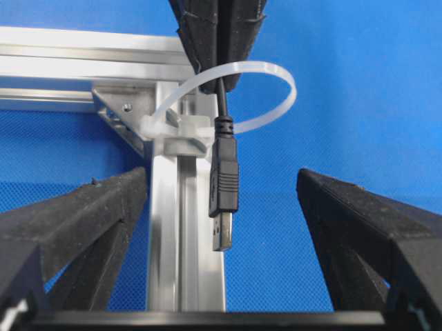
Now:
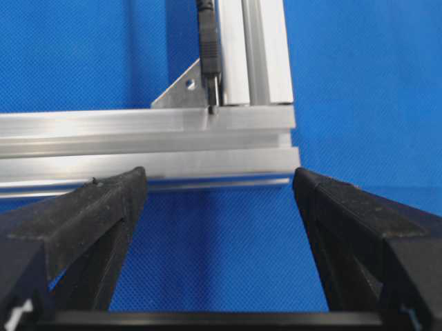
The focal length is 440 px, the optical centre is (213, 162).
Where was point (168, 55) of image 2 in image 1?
out of view
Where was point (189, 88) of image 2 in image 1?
out of view
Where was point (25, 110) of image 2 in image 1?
out of view
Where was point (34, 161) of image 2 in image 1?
out of view
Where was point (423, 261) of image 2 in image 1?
on the gripper
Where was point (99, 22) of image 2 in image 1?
out of view
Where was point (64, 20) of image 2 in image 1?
out of view
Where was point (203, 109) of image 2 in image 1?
out of view
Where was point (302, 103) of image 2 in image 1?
out of view
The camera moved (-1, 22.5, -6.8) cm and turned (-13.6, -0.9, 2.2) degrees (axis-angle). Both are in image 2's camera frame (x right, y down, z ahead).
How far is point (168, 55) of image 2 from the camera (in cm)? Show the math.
Match in image 1: out of view, so can't triangulate
Depth: about 21.6 cm
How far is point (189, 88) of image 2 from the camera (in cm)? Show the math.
Match in image 1: out of view, so can't triangulate
Depth: about 19.6 cm
